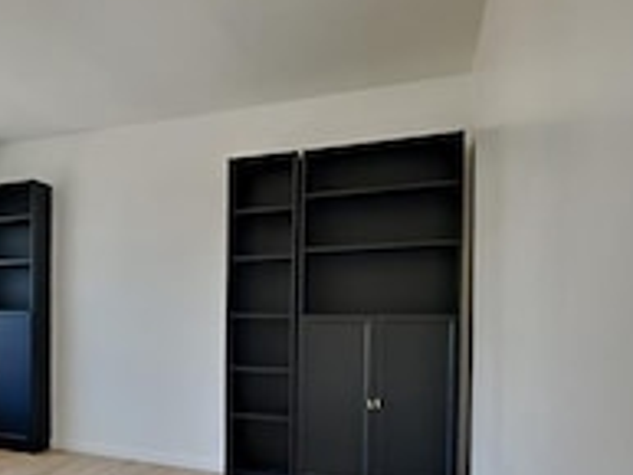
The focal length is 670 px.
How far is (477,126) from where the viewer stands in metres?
4.09

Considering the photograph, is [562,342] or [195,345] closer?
[562,342]

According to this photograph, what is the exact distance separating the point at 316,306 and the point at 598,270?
3089mm

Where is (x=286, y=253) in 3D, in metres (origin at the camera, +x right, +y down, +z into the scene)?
(-0.26, 0.11, 4.54)

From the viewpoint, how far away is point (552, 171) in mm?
1877

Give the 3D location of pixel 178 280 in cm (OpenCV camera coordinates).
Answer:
(-100, 30, 476)

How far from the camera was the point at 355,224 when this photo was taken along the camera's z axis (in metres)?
4.52

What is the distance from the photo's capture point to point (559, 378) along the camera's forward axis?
1.75m

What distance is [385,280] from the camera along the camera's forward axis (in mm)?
4478

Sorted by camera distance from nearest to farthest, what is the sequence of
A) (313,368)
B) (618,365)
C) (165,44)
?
(618,365)
(165,44)
(313,368)

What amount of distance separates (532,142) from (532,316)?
0.46m

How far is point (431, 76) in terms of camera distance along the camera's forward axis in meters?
4.61

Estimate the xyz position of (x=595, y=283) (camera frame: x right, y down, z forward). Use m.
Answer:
(0.43, 0.09, 1.46)

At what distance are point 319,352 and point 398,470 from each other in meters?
0.76

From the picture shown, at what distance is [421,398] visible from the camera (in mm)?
4158

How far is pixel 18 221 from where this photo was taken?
4808 mm

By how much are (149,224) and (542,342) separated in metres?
3.38

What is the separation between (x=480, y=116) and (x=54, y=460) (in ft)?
10.9

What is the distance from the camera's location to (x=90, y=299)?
4863 mm

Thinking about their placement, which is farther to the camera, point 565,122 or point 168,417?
point 168,417

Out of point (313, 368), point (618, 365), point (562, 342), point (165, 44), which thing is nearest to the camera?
point (618, 365)

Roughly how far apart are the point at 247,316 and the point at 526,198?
8.23 ft
